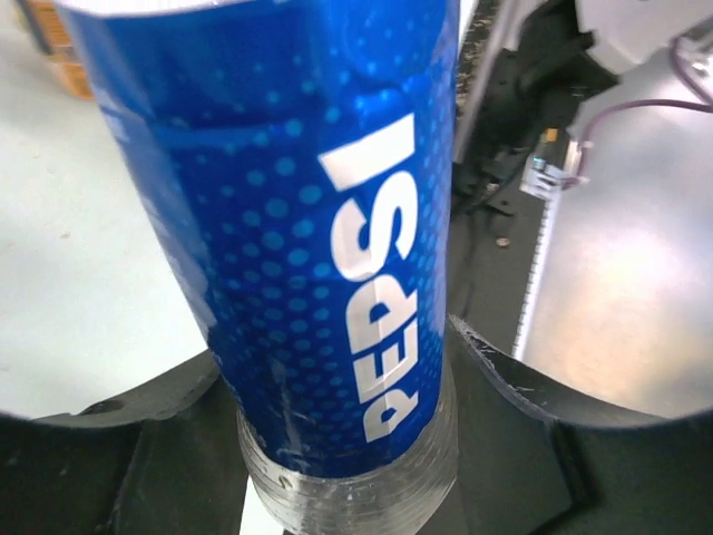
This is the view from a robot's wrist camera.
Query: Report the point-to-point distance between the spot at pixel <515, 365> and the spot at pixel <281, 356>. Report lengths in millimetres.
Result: 54mm
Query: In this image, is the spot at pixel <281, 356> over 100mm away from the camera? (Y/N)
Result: N
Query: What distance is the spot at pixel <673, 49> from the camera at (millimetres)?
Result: 587mm
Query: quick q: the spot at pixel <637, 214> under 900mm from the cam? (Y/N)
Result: Y
